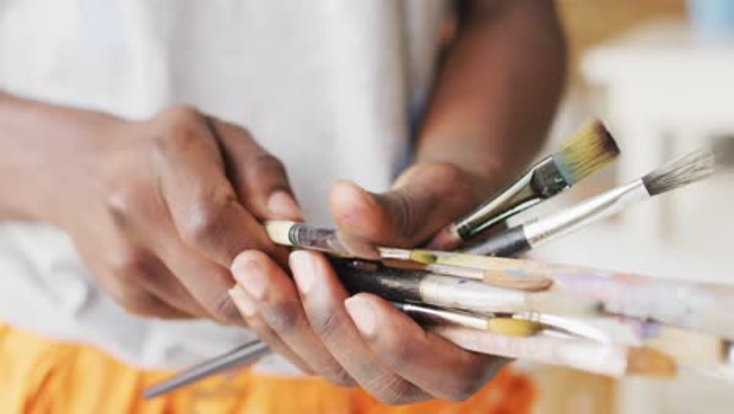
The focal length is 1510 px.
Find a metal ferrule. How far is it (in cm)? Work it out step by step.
Position in the image: (584, 214)
Edge pixels: (526, 237), (645, 188)
Apparent size = √((645 - 526)² + (237 - 188)²) = 129 px
Physical size ≈ 4.9 cm
Distance from the camera = focal length · physical size / apparent size = 1510 · 4.9 / 129 = 57.4 cm
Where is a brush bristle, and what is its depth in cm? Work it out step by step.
Position in the image: (681, 173)
Edge pixels: (645, 187), (714, 157)
Apparent size = √((714 - 645)² + (187 - 157)²) = 75 px
Physical size ≈ 2.7 cm
Distance from the camera = focal length · physical size / apparent size = 1510 · 2.7 / 75 = 54.4 cm
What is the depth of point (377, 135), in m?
0.772
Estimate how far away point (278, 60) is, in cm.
77.9
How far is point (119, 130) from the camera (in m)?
0.681
